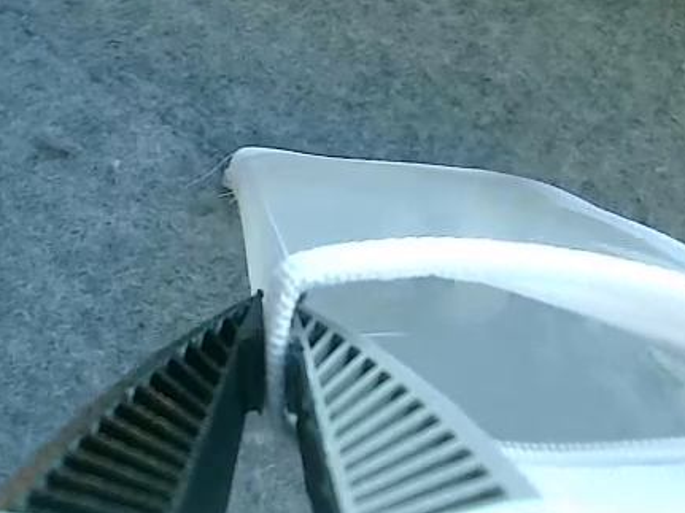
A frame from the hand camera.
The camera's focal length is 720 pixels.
[INFO] pixel (270, 318) to pixel (340, 509) depth separation: 0.045 m
[INFO] proximity winner pixel (321, 343) vs pixel (361, 145): pixel (321, 343)
[INFO] pixel (220, 423) camera distance: 0.109 m
